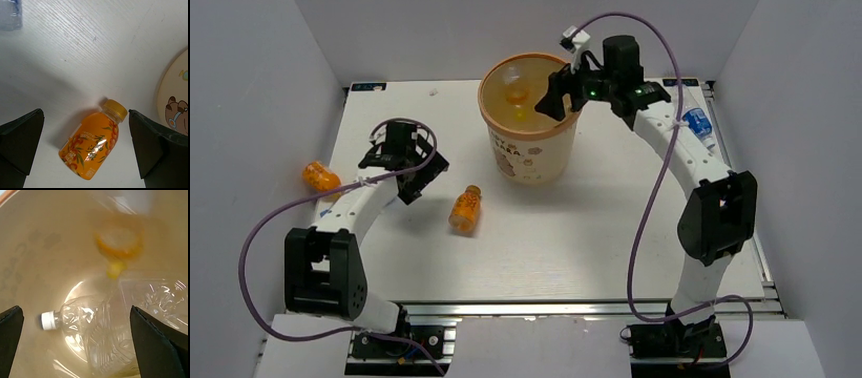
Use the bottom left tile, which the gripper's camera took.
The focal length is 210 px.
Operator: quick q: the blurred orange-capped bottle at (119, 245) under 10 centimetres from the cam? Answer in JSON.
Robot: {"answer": false}
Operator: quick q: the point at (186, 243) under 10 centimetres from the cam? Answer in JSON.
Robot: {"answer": false}
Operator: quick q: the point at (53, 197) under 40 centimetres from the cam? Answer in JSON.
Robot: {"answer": true}
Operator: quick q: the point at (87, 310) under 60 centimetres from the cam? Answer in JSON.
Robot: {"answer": true}
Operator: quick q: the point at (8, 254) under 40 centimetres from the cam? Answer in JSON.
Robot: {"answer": true}
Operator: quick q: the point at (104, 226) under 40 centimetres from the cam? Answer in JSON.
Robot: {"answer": true}
